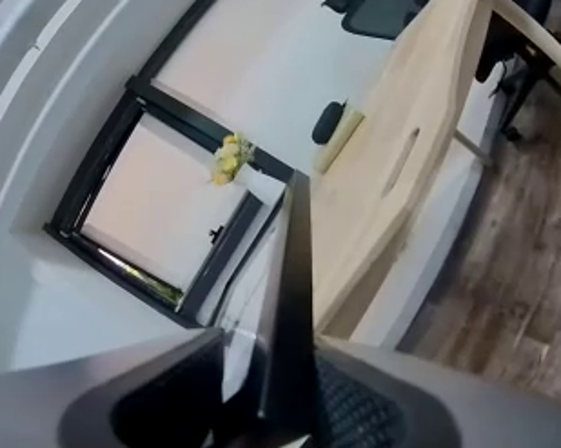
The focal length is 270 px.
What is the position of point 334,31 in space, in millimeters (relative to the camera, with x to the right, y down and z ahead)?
(338, -1141, 1404)

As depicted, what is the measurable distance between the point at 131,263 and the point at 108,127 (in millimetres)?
752

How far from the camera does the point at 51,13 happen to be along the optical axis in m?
0.698

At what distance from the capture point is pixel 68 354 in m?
0.983

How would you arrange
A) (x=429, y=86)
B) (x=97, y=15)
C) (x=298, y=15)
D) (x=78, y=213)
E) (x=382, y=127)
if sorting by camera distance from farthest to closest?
(x=298, y=15), (x=78, y=213), (x=97, y=15), (x=382, y=127), (x=429, y=86)

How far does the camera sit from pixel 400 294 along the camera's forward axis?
123.0cm

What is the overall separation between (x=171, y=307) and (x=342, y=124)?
1.164 m

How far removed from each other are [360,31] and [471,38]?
0.944 m

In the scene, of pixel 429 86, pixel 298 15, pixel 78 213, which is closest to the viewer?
pixel 429 86

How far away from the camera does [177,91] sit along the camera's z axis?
1323 mm

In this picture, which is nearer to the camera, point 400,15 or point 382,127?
point 382,127

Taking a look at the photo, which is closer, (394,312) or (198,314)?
(394,312)

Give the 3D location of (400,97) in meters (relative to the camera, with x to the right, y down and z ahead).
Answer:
(0.253, -0.261, 0.513)

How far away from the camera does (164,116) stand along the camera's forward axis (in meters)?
1.270

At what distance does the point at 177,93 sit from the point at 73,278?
1.064m

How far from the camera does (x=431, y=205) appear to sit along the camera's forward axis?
133.2 centimetres

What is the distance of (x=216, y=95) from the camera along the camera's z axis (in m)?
1.348

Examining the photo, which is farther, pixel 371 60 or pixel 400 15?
pixel 371 60

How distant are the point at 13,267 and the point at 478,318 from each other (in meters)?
1.916

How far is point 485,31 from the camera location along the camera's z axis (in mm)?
396

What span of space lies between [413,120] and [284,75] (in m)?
1.203

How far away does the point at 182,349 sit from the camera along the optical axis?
0.088m

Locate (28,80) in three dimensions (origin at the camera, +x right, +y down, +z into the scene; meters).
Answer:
(-1.056, -0.586, 0.796)
